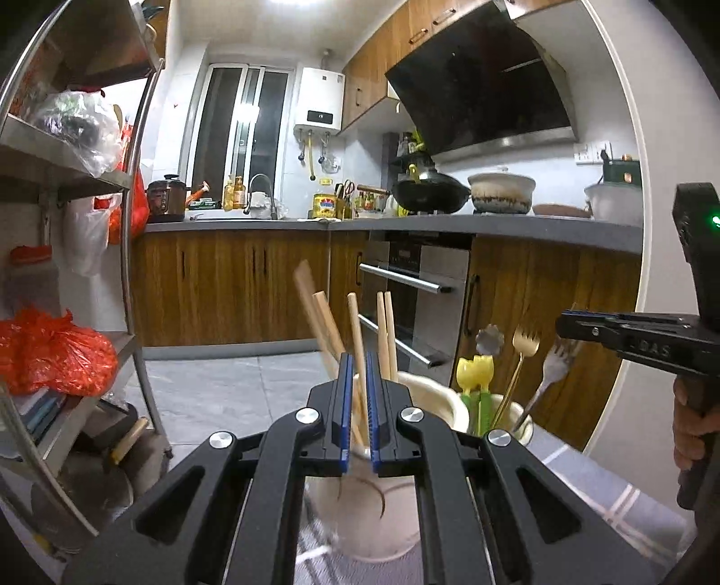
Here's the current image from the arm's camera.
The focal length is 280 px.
Estimate the camera's range to the tall cream holder at pixel (360,518). 10.8 centimeters.
Estimate the camera's range to point (482,233). 55.9 centimeters.
Estimate the camera's range to the yellow flower-topped utensil at pixel (475,376). 21.1 centimeters.
Estimate the camera's range to the gold fork at pixel (522,356). 21.1 centimeters.
Estimate the camera's range to point (303,384). 132.1 centimeters.
Estimate the camera's range to point (431,459). 6.1 centimeters.
The gold fork at pixel (522,356) and the tall cream holder at pixel (360,518): distance? 18.7 centimeters.
